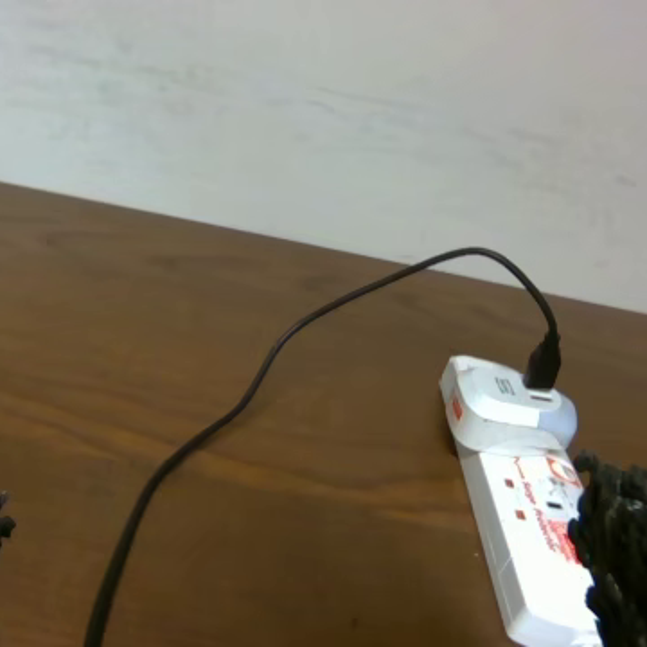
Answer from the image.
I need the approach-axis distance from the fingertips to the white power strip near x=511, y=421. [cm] Around 20.3 cm forward.
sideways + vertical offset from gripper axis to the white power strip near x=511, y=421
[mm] Shift 133 mm to the right and 116 mm down.
